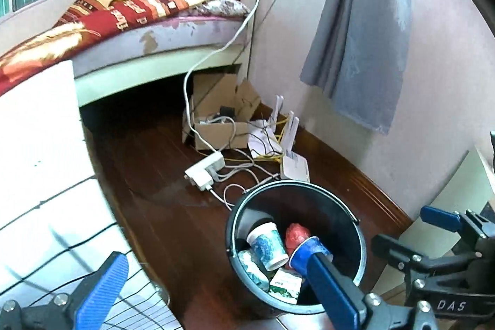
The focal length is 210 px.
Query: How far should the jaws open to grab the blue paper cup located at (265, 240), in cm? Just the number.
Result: 6.3
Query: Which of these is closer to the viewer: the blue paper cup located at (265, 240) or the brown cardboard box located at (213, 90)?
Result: blue paper cup
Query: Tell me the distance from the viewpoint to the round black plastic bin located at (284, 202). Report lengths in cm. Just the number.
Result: 41.1
